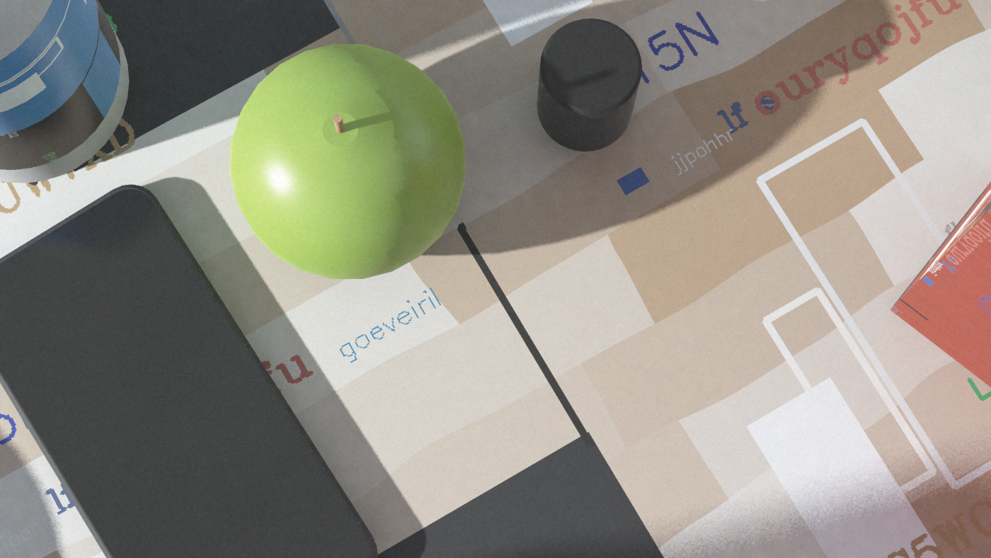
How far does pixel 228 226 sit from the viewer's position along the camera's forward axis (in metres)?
0.596

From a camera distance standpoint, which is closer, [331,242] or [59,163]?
[331,242]

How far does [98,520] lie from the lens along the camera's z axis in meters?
0.566

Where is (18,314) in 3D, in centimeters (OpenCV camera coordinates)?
(-14.8, 1.1, 58.1)

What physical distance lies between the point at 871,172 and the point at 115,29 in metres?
0.250

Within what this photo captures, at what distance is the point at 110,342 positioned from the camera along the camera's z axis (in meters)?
0.579

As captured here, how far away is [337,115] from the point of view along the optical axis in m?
0.525

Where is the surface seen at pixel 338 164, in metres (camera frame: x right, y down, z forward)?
(-0.045, -0.033, 0.534)

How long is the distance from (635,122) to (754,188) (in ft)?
0.144

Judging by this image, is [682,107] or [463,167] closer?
[463,167]

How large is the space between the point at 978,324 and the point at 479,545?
0.164 metres

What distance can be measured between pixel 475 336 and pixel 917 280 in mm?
137

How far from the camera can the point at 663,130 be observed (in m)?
0.604

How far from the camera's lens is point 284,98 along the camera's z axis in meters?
0.542

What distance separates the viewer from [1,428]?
0.581 metres

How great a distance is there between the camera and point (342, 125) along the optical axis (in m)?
0.529

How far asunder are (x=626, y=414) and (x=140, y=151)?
17.7 cm

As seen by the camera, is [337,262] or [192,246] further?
[192,246]

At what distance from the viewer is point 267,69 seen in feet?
1.995

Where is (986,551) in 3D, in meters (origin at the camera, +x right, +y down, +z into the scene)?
(0.151, 0.084, 0.574)

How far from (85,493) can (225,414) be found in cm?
4.8
